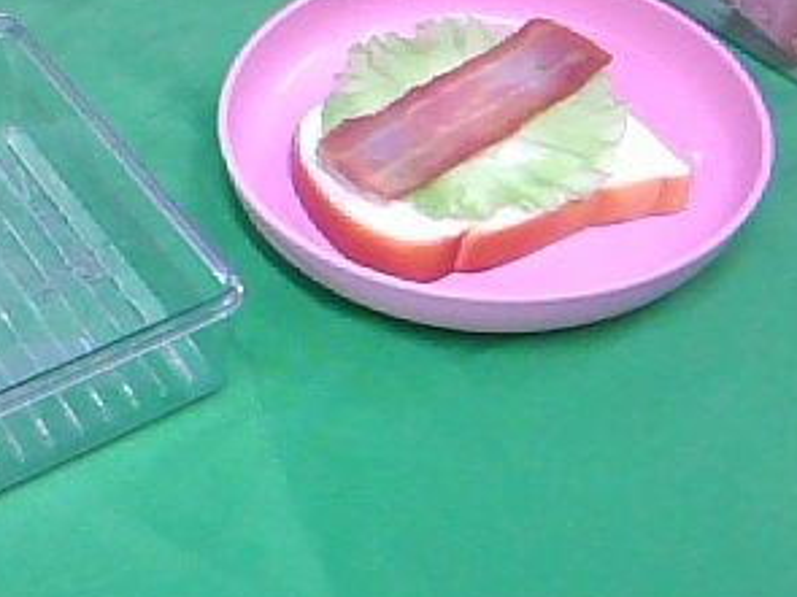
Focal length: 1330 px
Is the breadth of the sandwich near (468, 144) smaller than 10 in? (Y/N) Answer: Y
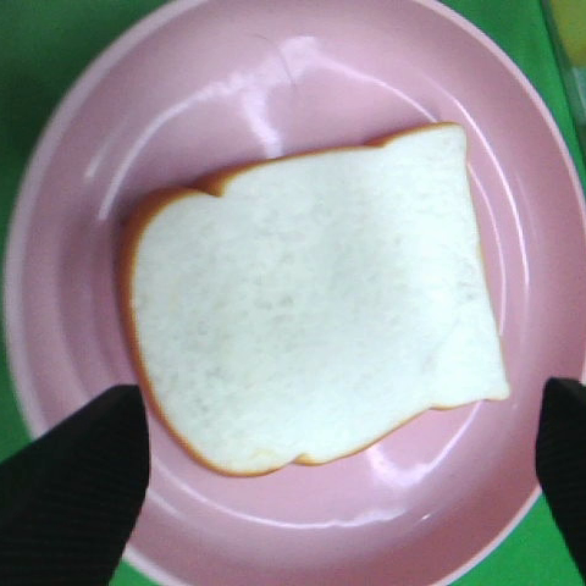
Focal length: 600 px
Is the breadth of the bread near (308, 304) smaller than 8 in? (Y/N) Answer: Y
